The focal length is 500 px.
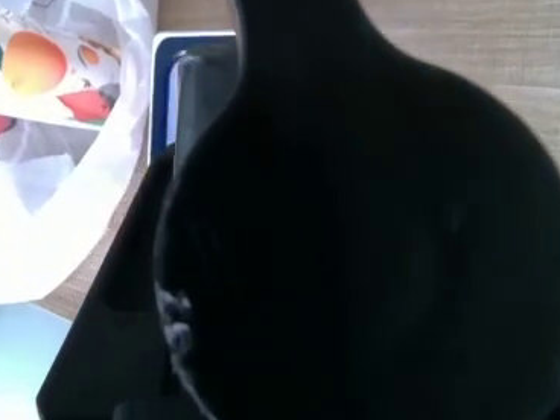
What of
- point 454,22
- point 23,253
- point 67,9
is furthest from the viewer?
point 67,9

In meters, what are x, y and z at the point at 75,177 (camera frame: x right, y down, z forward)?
(-0.127, -0.020, 0.294)

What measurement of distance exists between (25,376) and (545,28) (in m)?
1.735

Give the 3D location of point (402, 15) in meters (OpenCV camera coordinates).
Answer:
(0.065, -0.104, 0.269)

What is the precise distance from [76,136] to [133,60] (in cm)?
11.2

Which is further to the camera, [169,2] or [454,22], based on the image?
[169,2]

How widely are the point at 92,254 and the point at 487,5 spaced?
1.029 feet

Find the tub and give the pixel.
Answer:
[376,247]

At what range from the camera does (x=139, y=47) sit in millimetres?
316

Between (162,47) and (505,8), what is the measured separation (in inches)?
6.83

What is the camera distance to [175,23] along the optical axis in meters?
0.345

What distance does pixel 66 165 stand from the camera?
0.388 m

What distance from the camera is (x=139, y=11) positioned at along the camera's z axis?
0.319m

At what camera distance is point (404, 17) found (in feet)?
0.880

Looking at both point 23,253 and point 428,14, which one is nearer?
point 428,14

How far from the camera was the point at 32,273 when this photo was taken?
0.357m

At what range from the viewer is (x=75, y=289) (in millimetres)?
392

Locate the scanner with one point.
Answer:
(186,79)

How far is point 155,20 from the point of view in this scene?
346 millimetres
